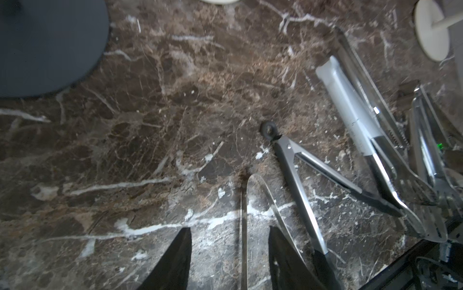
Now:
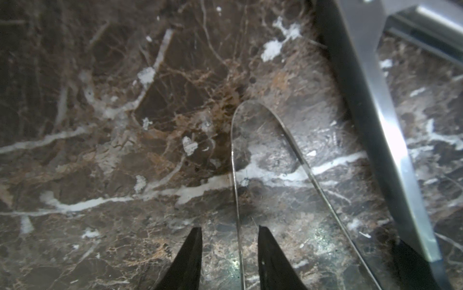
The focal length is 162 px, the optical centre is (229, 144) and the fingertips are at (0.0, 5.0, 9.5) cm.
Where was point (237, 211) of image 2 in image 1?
[240, 235]
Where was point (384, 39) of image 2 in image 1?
[294, 157]
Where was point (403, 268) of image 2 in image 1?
[318, 267]
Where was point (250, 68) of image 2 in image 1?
[251, 160]
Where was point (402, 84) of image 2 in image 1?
[302, 174]
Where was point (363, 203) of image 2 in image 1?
[297, 230]
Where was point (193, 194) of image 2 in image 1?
[217, 222]
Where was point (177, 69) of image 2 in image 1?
[222, 157]
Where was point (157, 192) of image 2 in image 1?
[197, 220]
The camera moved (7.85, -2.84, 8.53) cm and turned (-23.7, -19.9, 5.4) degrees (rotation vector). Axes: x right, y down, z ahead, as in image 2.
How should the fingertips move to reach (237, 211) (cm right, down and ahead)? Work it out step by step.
Same point in image 1: (240, 235)
Lens distortion: small
Without the rotation = (240, 235) rotated by (23.7, 19.9, -5.4) degrees = (301, 160)
Shift in x = 301 - 237 = 64 px
Pixels from centre = 301 - 229 = 72 px
Depth = (focal length · move right - pixels from centre · move ahead) / shift = (162 · 7.85 - 72 · 8.53) / 64 = (1271.7 - 614.16) / 64 = 657.54 / 64 = 10.3 cm
Right of the camera ≈ 0.5 cm
Down from the camera ≈ 3.9 cm
From the fingertips = (right, down, depth) - fingertips = (0.5, 3.9, 10.3) - (0.0, 5.0, 9.5) = (0.5, -1.1, 0.8) cm
If I closed now, would that point be between the fingertips? maybe
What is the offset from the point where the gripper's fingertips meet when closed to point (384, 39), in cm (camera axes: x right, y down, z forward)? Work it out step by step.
Same point in image 1: (294, 157)
Lens distortion: small, but non-square pixels can throw off triangulation
Estimated depth ≈ 7.8 cm
Right of the camera ≈ 7.4 cm
Down from the camera ≈ -4.7 cm
From the fingertips = (right, down, depth) - fingertips = (7.4, -4.7, 7.8) - (0.0, 5.0, 9.5) = (7.4, -9.7, -1.7) cm
If I closed now, would that point be between the fingertips? no
